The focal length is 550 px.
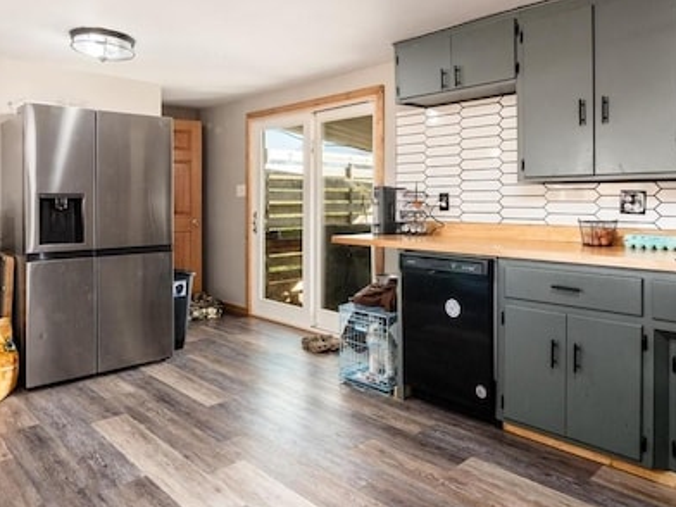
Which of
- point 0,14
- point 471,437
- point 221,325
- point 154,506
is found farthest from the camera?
point 221,325

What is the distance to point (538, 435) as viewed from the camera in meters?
2.61

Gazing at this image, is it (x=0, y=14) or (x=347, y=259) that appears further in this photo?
(x=347, y=259)

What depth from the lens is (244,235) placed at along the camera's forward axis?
5836 mm

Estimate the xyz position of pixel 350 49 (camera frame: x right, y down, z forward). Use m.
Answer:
(0.10, -1.41, 3.85)

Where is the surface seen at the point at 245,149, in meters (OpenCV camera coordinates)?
(-0.91, -1.05, 5.75)

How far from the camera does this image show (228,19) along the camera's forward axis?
10.9ft

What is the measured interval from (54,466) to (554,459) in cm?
223

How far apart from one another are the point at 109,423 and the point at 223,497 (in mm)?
1124

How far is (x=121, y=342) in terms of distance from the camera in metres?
4.03

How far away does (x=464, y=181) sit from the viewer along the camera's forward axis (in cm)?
357

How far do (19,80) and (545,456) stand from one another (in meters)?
4.42

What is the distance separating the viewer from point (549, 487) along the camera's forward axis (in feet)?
7.20

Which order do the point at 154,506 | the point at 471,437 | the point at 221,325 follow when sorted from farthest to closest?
the point at 221,325 → the point at 471,437 → the point at 154,506

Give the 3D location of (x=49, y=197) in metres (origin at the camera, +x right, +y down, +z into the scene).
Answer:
(-1.77, -0.35, 3.70)

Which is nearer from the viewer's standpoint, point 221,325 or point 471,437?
point 471,437

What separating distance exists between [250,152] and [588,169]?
146 inches

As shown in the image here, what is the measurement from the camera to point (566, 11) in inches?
106

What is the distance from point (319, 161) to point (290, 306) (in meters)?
1.39

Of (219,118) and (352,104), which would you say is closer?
(352,104)

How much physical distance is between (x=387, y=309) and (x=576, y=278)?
53.2 inches

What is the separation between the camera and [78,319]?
385 centimetres

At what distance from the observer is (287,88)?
5159mm
